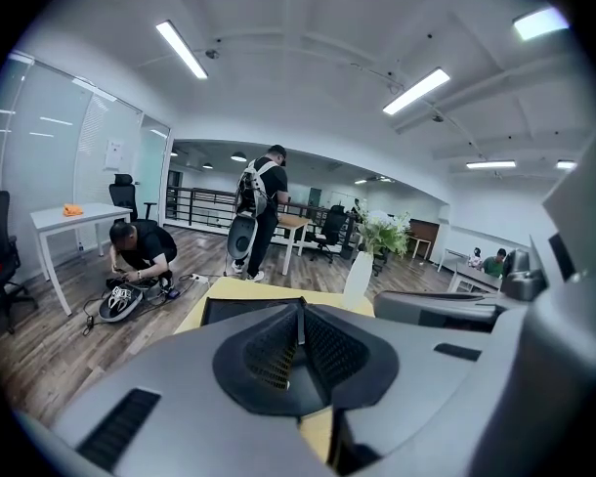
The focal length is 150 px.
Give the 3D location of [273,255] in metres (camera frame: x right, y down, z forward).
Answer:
(-0.435, 0.299, 2.549)

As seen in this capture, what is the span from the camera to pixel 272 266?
2140mm

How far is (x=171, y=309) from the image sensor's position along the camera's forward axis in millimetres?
961

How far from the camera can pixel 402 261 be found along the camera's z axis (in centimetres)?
353.5

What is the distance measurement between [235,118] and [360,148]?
2748 millimetres

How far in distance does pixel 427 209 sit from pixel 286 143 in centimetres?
509.3

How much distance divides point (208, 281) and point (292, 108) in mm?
3460

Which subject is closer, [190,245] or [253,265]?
[253,265]

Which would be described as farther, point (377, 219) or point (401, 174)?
point (401, 174)

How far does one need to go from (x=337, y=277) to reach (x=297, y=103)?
350.4 cm

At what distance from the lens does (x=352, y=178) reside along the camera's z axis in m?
5.054

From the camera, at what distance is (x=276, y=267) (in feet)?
6.979

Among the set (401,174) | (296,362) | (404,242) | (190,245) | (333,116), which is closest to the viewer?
(296,362)

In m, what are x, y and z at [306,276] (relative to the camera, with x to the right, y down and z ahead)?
(0.117, 0.536, 2.064)

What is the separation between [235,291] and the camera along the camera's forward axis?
43.7cm

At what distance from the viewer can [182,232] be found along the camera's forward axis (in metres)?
2.721

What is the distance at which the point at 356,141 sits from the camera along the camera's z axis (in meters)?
2.755

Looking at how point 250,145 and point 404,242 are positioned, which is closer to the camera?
point 404,242

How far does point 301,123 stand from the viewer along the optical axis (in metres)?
2.580

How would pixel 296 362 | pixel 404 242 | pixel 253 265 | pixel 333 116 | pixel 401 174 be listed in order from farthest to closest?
pixel 401 174
pixel 333 116
pixel 253 265
pixel 404 242
pixel 296 362

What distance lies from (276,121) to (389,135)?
2.617 m

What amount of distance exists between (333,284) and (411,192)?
5082 mm

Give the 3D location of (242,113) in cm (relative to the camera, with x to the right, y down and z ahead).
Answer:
(-116.2, -259.4, 241.3)
